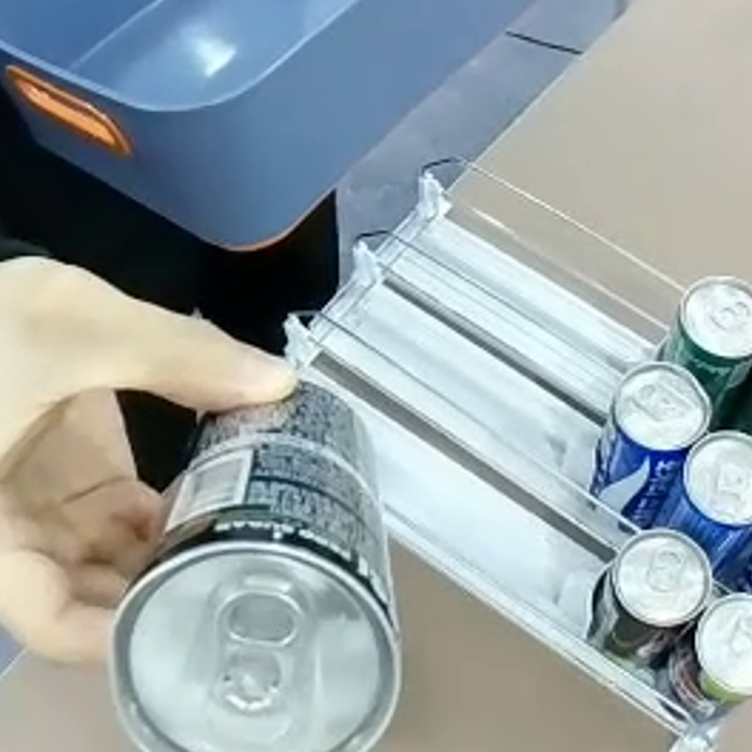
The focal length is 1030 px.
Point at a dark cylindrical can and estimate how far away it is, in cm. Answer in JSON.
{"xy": [656, 585], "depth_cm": 50.7}
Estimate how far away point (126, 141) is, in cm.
40.5
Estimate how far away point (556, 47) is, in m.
1.963
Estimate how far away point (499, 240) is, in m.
0.729
